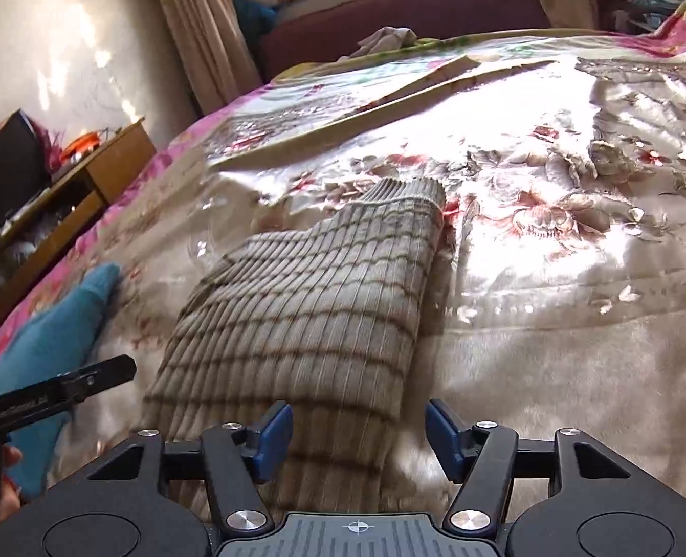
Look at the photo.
**Question:** Which is closer to where the photo was taken from, the teal garment seen at (52,341) or the striped sweater seen at (318,311)?
1: the striped sweater 2: the teal garment
**Answer:** 1: the striped sweater

**Question:** Which is closer to where the photo was taken from, pixel (214,436) or pixel (587,202)?
1: pixel (214,436) 2: pixel (587,202)
**Answer:** 1: pixel (214,436)

**Question:** Which is closer to where the photo was taken from, pixel (394,422) or the floral bedspread seen at (588,281)?
1: pixel (394,422) 2: the floral bedspread seen at (588,281)
**Answer:** 1: pixel (394,422)

**Question:** Which is closer to where the photo was taken from, pixel (197,473) or pixel (116,218)?
1: pixel (116,218) 2: pixel (197,473)
**Answer:** 2: pixel (197,473)

**Question:** Which is closer to where the photo was taken from, pixel (88,480) or pixel (343,466)?
1: pixel (343,466) 2: pixel (88,480)
**Answer:** 2: pixel (88,480)

